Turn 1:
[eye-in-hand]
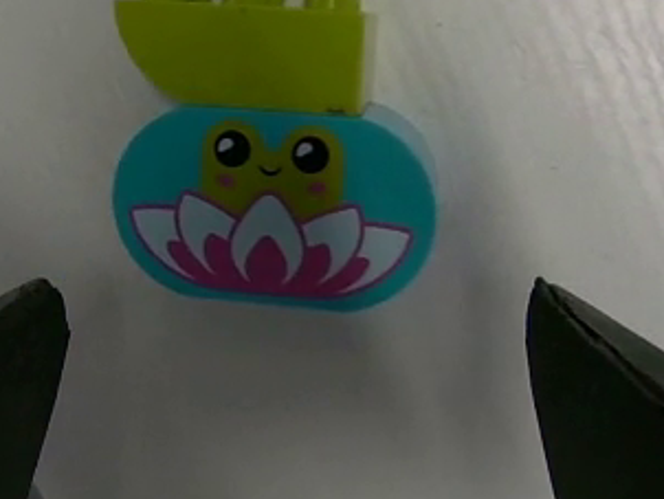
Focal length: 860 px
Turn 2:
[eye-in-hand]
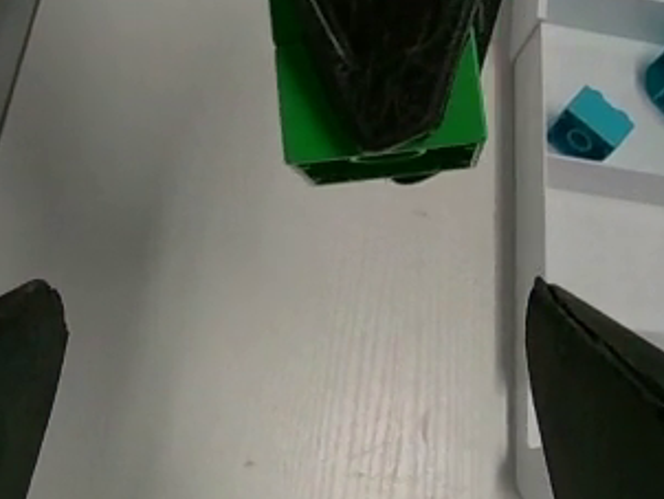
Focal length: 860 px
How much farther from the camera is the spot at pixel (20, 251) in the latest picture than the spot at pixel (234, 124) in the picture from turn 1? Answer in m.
0.219 m.

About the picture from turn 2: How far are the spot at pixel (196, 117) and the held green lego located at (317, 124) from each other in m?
0.295 m.

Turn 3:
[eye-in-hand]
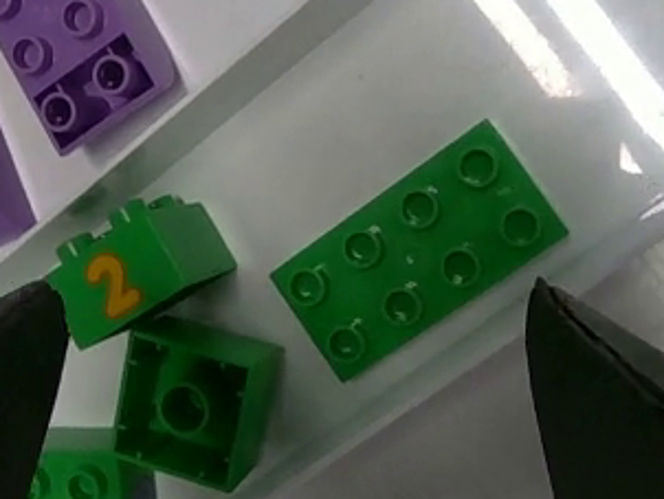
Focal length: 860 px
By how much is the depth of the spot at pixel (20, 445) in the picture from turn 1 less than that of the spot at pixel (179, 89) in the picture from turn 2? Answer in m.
0.292 m.

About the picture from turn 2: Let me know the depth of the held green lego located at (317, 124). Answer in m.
0.135 m.

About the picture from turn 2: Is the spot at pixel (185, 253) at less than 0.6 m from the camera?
Yes.

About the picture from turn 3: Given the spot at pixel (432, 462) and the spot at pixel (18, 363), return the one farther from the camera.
The spot at pixel (432, 462).

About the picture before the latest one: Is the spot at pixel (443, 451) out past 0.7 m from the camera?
No.

